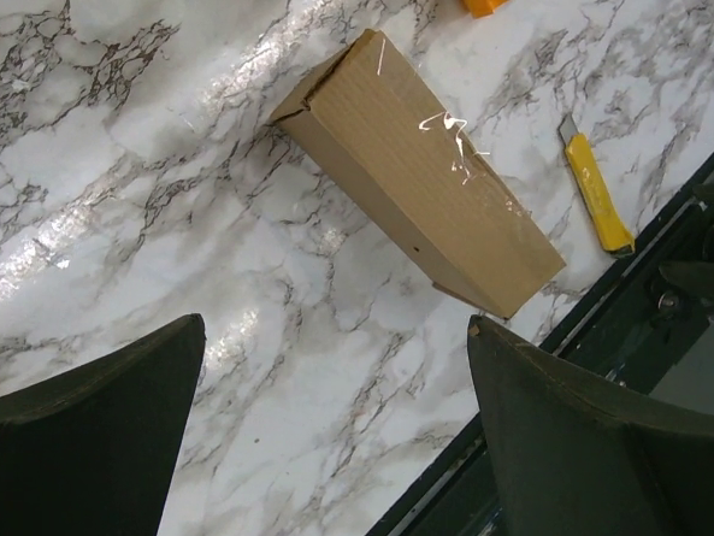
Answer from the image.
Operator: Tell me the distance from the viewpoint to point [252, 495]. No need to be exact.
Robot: approx. 35 cm
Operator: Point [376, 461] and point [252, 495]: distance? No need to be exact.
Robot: approx. 10 cm
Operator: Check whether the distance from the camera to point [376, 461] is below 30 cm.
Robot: no
